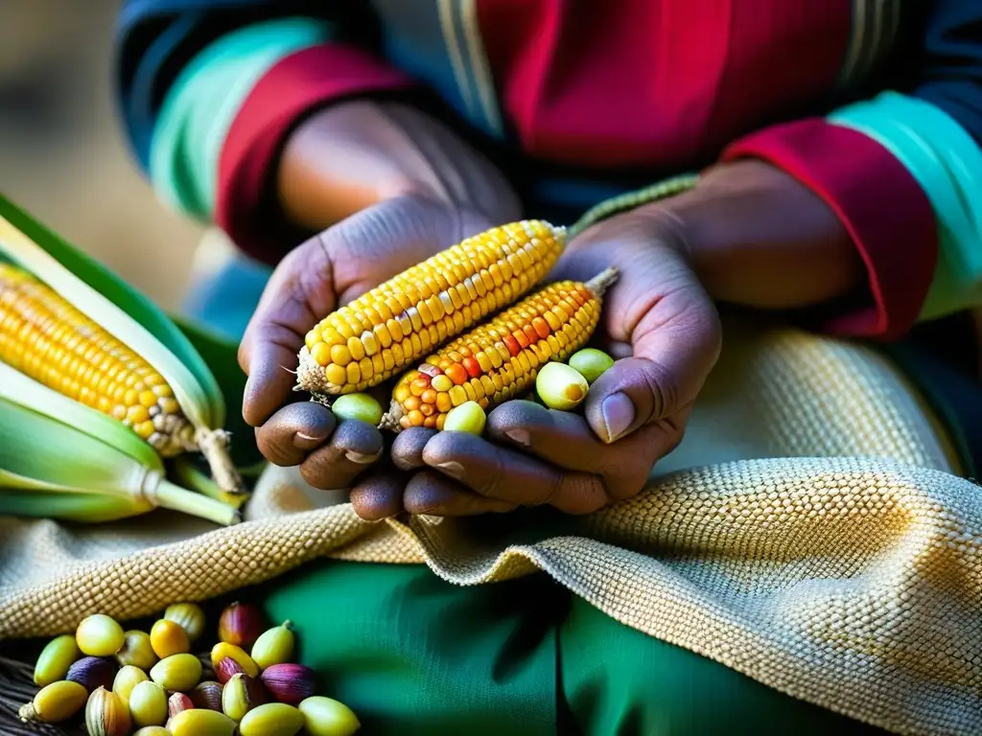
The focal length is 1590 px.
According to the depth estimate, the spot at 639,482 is 61.6 cm from the camera.
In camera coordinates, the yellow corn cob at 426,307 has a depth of 61.6 cm.
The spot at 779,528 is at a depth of 60.9 cm.
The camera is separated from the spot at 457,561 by 62.3 cm.
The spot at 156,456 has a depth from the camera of 67.5 cm.
